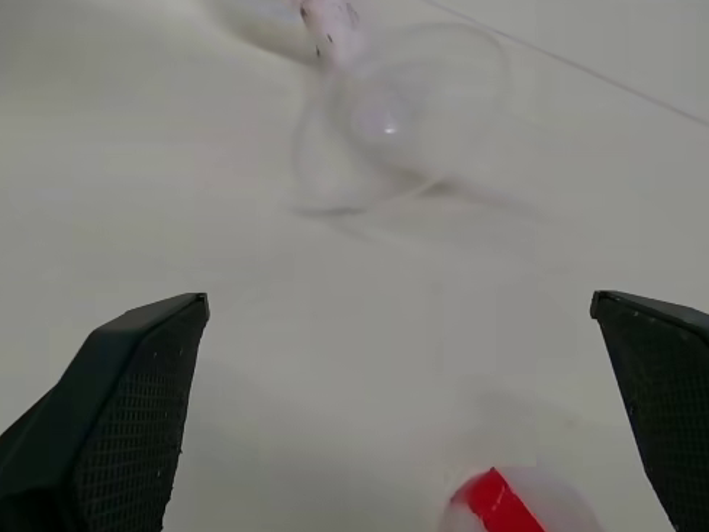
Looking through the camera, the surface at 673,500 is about 7.9 centimeters away.
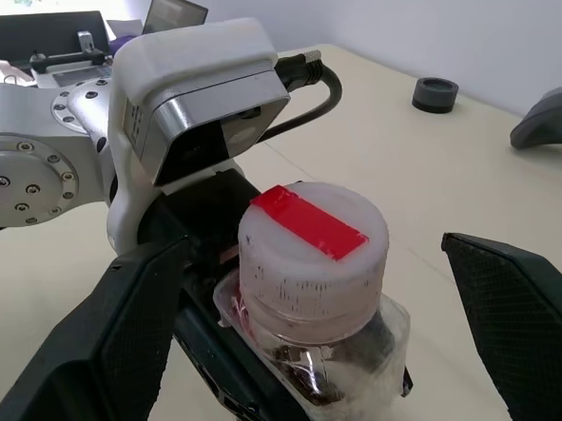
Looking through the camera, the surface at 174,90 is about 9.3 centimeters away.
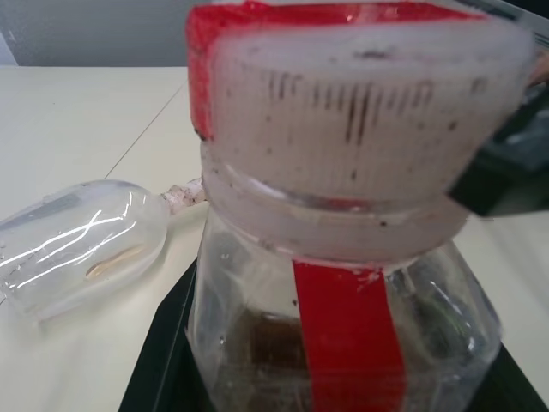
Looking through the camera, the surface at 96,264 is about 21.2 centimeters away.
